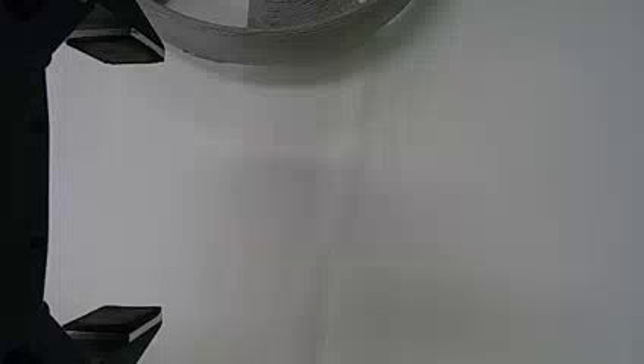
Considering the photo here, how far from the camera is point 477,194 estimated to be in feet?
0.87

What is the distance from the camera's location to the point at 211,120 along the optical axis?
0.26 m

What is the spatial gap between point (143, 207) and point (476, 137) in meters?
0.27

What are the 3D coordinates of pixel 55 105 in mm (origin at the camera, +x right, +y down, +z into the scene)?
(-210, -62, 253)

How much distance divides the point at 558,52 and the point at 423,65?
0.12 meters

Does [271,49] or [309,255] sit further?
[309,255]

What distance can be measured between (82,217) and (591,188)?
41.1cm

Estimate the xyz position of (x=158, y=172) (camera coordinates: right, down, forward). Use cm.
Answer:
(-12.9, -1.0, 25.5)

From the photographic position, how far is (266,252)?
0.842ft

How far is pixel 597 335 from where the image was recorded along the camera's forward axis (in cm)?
26.7

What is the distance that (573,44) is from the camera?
0.907ft

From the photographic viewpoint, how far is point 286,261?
25.7 cm

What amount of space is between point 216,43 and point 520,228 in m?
0.27

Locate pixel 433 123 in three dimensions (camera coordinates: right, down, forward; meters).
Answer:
(0.090, -0.050, 0.268)

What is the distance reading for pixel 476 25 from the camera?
274 millimetres

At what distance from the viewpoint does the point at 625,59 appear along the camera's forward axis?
0.28 meters

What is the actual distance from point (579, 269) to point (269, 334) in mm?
258

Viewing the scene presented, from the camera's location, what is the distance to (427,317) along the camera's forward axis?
26.0 cm

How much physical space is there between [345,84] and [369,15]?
5.6cm

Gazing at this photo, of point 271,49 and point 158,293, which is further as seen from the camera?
point 158,293
